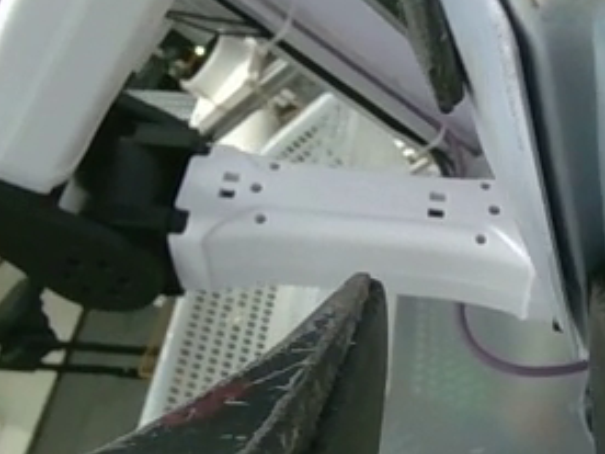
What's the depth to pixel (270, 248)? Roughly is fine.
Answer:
482 mm.
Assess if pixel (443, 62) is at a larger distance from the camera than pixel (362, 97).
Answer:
Nope.
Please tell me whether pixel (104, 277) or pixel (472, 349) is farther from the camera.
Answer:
Pixel (472, 349).
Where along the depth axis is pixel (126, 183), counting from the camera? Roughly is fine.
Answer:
485 mm.
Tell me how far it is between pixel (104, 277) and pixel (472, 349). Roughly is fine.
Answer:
342 mm.
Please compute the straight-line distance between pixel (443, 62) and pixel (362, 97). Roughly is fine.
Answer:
678 mm.
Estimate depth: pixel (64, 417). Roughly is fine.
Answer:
4129 mm.
